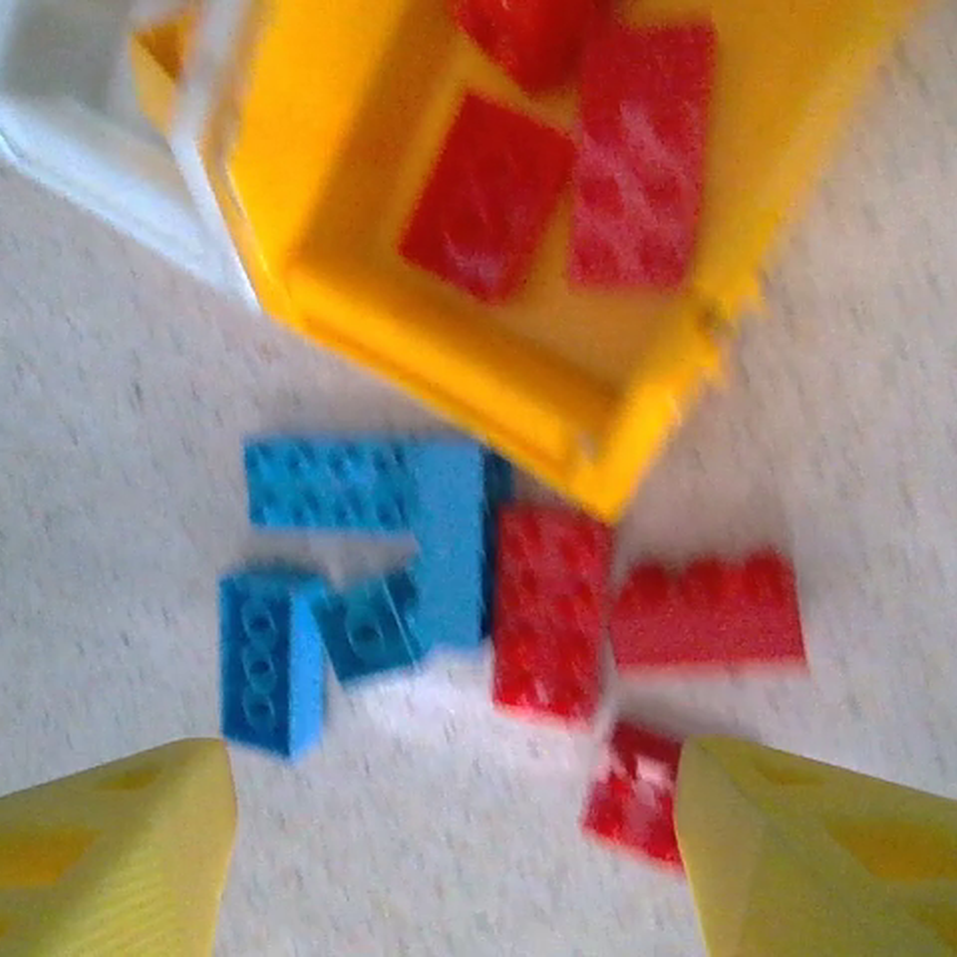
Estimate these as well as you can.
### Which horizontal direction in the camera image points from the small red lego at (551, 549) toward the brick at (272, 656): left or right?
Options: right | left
left

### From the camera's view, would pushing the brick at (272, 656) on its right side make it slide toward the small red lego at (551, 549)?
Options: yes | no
no

